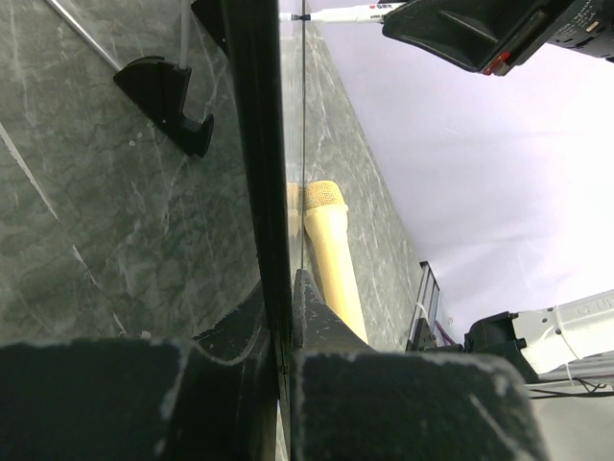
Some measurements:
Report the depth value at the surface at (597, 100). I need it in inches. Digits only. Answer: 23.7
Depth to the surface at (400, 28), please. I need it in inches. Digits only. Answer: 9.4
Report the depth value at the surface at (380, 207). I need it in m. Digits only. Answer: 0.652
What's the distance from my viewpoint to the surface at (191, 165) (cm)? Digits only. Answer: 28.0
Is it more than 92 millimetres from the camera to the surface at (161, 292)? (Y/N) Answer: Y.
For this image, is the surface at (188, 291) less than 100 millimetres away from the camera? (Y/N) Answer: N.
